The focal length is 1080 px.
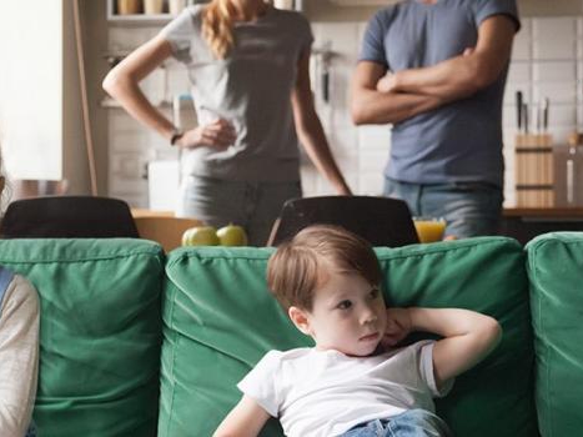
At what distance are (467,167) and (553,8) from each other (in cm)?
263

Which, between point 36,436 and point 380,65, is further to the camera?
point 380,65

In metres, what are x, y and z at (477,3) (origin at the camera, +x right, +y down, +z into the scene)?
(0.49, -0.57, 2.89)

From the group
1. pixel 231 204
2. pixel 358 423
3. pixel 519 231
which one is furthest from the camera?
pixel 519 231

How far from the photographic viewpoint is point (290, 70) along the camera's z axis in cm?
288

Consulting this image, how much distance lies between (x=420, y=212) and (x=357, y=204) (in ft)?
2.08

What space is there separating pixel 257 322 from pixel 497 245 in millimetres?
415

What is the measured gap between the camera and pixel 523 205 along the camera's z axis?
5069 mm

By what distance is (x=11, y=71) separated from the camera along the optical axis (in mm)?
5037

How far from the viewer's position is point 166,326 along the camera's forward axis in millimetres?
1808

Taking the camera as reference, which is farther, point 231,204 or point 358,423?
point 231,204

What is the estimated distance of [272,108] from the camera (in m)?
2.83

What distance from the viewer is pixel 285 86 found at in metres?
2.86

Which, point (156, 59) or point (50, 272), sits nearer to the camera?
point (50, 272)

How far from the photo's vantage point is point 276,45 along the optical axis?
283 centimetres

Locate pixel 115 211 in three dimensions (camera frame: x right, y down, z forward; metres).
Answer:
(-0.41, -0.02, 2.51)

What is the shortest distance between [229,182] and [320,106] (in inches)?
100

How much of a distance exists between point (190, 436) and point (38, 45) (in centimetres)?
380

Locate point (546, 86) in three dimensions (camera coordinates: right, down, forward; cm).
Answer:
(121, -63, 521)

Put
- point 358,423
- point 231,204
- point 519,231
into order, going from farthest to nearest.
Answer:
point 519,231
point 231,204
point 358,423

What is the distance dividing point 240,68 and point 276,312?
3.90ft

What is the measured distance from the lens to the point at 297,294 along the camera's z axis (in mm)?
1665

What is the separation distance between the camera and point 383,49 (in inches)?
122
